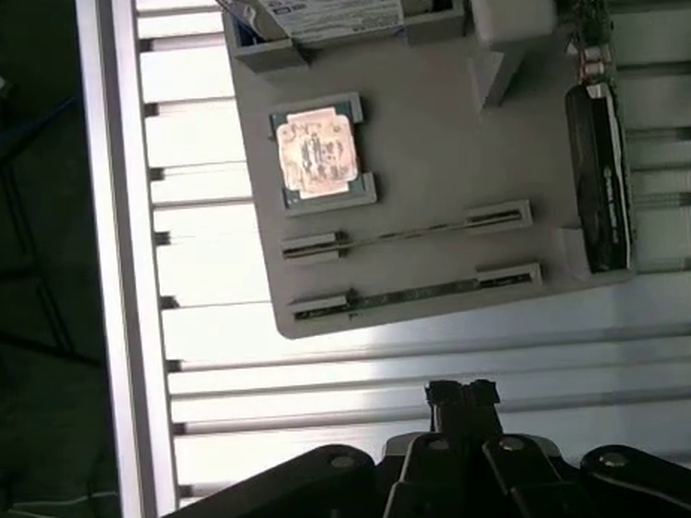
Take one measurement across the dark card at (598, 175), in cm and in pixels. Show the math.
Actual size ≈ 8.8 cm
Edge pixels: (588, 86), (610, 270)
Size in the image = √((610 - 588)² + (270 - 86)²) = 185 px
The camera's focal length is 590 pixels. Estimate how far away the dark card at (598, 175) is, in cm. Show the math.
Depth = focal length · actual size / size in the image = 590 · 8.8 / 185 = 28.1 cm
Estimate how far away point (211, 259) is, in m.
0.362
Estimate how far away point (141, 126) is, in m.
0.361
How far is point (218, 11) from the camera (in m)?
0.358
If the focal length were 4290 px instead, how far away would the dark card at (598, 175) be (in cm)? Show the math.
Depth = focal length · actual size / size in the image = 4290 · 8.8 / 185 = 204.1 cm
